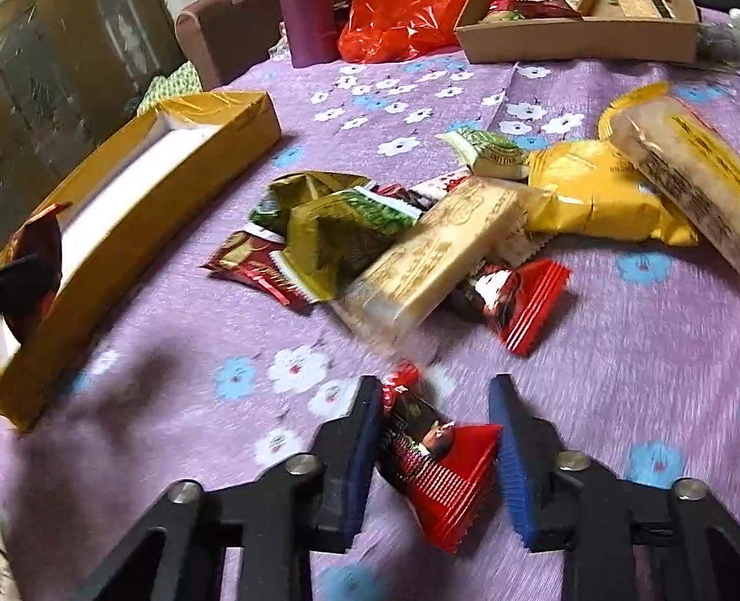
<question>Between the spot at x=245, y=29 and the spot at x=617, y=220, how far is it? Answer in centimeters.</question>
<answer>151.4</answer>
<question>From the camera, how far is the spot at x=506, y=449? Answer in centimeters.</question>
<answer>9.3</answer>
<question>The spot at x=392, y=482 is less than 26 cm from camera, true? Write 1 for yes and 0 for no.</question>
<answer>1</answer>
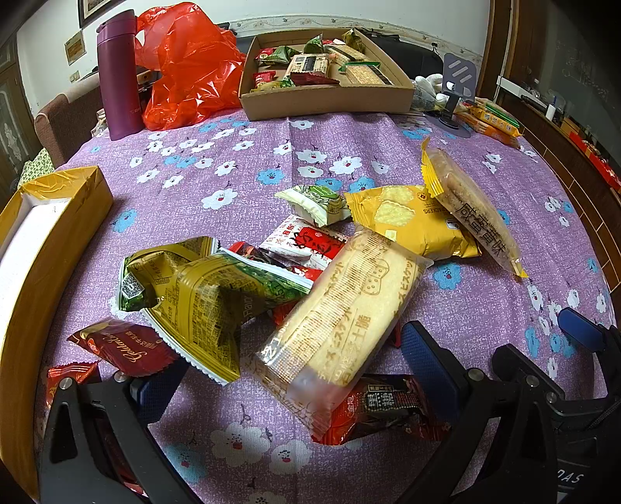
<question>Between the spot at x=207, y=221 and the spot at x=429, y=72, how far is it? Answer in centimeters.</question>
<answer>151.9</answer>
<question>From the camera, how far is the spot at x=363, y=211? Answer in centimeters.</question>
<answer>14.2</answer>
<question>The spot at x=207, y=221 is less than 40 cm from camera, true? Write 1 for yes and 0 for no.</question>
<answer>1</answer>
